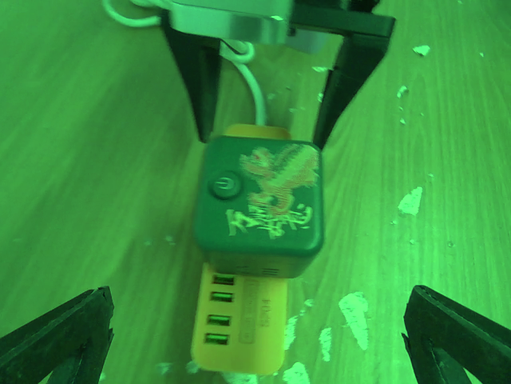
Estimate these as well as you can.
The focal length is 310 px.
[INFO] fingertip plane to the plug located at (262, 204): 48 mm
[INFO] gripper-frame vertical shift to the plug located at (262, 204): Up: 11 mm
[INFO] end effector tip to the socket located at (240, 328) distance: 82 mm
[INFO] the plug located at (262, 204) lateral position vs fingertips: Right: 3 mm
